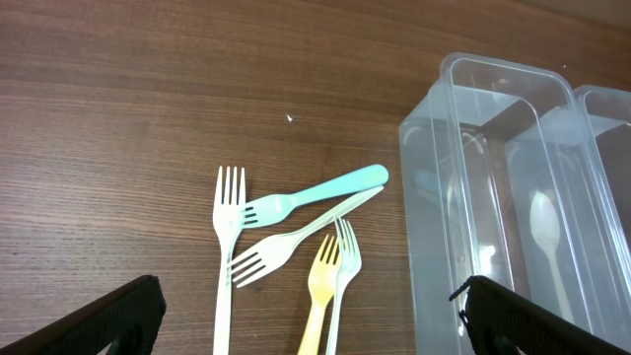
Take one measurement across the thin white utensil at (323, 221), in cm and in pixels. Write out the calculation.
True size ≈ 15.3 cm
Edge pixels: (242, 270), (382, 186)
Size in the image = √((382 - 242)² + (270 - 186)²) = 163 px
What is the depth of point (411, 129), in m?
0.320
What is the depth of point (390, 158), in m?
0.333
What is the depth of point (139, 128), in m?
0.284
